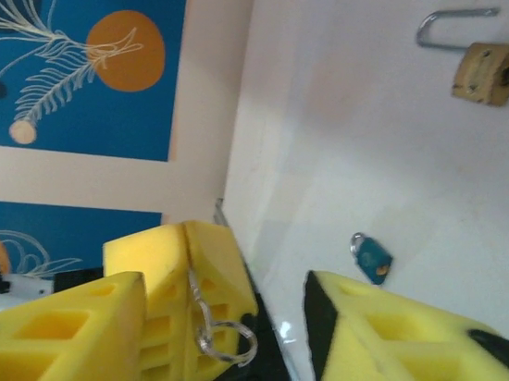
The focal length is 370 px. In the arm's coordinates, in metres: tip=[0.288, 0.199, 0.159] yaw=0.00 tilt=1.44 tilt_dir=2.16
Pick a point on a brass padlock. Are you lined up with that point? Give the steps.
Brass padlock: pixel (484, 73)
Spot straight below the gripper: right of the picture
Offset right in the picture ≈ -0.008 m
Offset up in the picture ≈ 0.111 m
Picture right, in the arm's axes = (cos(yaw), sin(yaw)) = (cos(0.00), sin(0.00)) = (1.000, 0.000)
Picture up, in the arm's axes = (-sin(yaw), cos(yaw)) = (0.000, 1.000)
Move = offset right × picture right + offset up × picture up = -0.008 × (1.000, 0.000) + 0.111 × (0.000, 1.000) = (-0.008, 0.111) m
New position = tip + move = (0.288, 0.199) + (-0.008, 0.111) = (0.280, 0.310) m
Distance to move = √((-0.008)² + 0.111²) = 0.111 m
Lined up (within 0.02 m)? 0.111 ≥ 0.02, so no
